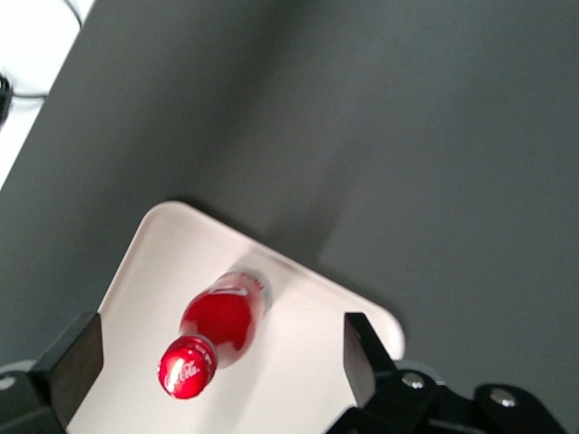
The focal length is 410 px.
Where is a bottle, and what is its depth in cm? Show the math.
Location: (219, 321)
Endpoints: (182, 316), (246, 349)
Span in the image = sqrt((246 - 182)^2 + (349 - 316)^2) = 72 px
Physical span ≈ 4.6 cm
Depth = focal length * physical span / span in the image = 410 * 4.6 / 72 = 26.2 cm
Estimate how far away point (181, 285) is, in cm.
39.5
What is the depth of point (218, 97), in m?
0.40
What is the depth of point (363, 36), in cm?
38.6
